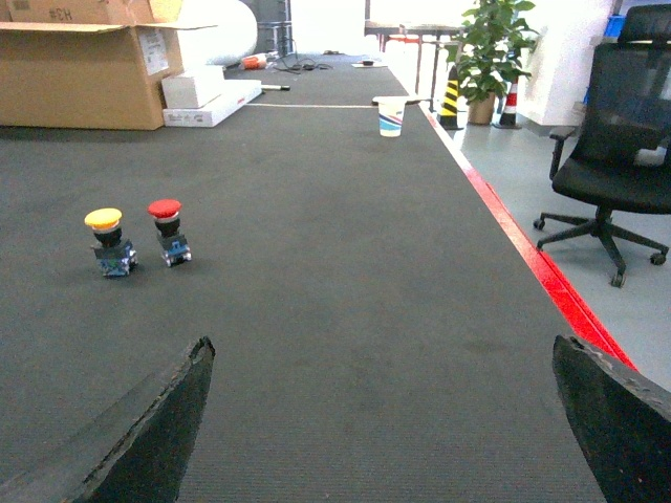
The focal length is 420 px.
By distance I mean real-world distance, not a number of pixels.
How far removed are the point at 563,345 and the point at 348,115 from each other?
1.268m

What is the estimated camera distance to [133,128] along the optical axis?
111.5 cm

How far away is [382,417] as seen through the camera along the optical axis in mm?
344

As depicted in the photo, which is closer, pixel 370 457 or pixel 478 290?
pixel 370 457

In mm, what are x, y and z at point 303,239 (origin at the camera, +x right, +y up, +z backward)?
(-56, 31, -613)

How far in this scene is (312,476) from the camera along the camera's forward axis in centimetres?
30.2

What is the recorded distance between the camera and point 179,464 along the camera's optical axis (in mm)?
85

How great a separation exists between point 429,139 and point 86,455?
1090mm

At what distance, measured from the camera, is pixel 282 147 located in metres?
1.009

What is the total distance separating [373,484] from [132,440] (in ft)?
0.888

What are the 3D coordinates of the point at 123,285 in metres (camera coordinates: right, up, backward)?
(-0.261, -0.030, -0.500)

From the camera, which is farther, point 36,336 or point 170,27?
point 170,27

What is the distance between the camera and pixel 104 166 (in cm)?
88.4

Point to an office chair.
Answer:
[619, 116]

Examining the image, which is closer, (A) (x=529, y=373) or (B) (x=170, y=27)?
(A) (x=529, y=373)

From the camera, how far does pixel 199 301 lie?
475mm

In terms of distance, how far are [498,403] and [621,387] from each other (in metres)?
0.305

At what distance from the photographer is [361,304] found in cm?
47.6
